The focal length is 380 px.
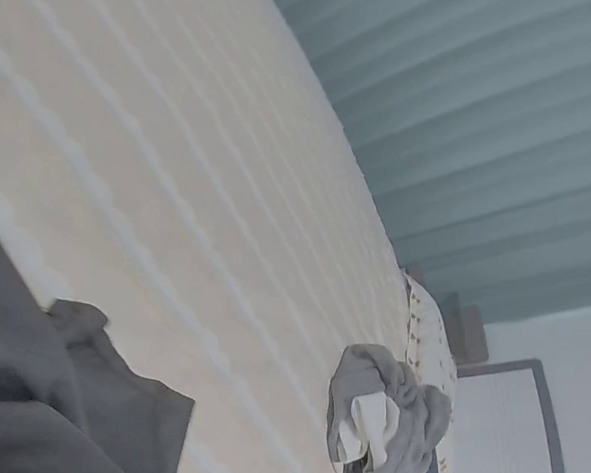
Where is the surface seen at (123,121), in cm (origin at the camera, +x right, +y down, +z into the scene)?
(-13.0, -9.9, 29.3)

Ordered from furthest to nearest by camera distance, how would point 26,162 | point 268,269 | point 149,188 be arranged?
point 268,269 → point 149,188 → point 26,162

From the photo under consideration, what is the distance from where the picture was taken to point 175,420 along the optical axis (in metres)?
0.225

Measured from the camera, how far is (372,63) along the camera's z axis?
1.458 metres

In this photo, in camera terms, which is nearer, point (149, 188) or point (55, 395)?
point (55, 395)

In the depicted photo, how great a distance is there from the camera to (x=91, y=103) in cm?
26.5

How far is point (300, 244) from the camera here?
560 mm

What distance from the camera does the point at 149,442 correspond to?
0.196 metres

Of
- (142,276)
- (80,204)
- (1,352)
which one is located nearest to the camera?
(1,352)

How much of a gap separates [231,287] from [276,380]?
113 millimetres

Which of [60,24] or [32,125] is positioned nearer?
[32,125]

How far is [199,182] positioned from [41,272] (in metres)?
0.203

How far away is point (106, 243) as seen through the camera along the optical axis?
0.757 feet

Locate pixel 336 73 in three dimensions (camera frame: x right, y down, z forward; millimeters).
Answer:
(178, -600, 1496)

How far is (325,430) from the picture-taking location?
1.572ft

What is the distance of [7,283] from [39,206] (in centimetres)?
6.5

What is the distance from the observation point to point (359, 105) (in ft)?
5.020

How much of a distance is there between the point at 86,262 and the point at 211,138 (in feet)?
0.802

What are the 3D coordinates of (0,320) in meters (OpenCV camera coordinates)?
(-0.128, 0.033, 0.133)

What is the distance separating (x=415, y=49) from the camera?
141.2cm

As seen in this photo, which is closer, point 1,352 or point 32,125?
point 1,352

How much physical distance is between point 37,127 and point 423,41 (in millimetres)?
1472

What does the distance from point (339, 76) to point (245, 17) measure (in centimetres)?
79.8
